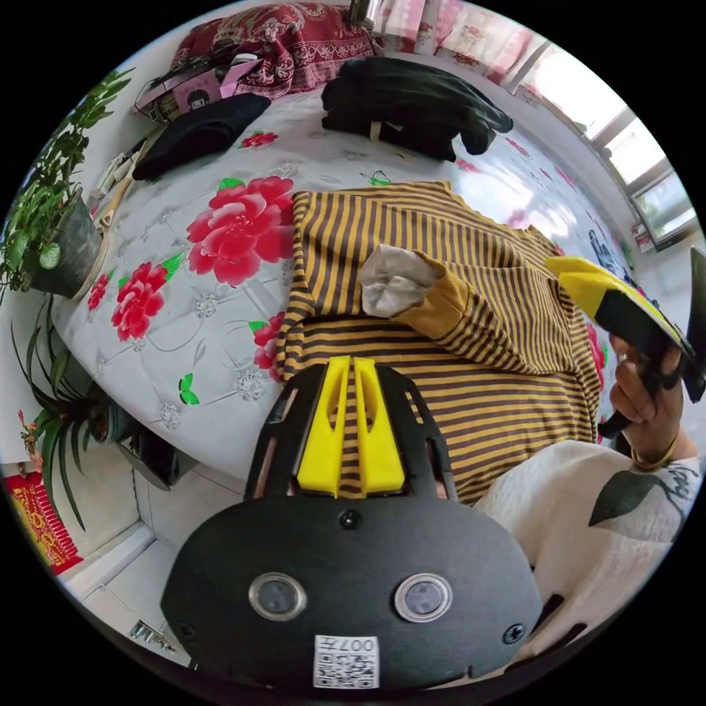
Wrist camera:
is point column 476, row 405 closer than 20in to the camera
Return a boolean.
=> True
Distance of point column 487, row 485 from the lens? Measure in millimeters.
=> Depth: 252mm.
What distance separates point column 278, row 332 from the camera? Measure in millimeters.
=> I'd estimate 263mm.
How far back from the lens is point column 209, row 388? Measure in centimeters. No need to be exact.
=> The depth is 24cm.
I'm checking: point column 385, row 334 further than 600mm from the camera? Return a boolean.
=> False
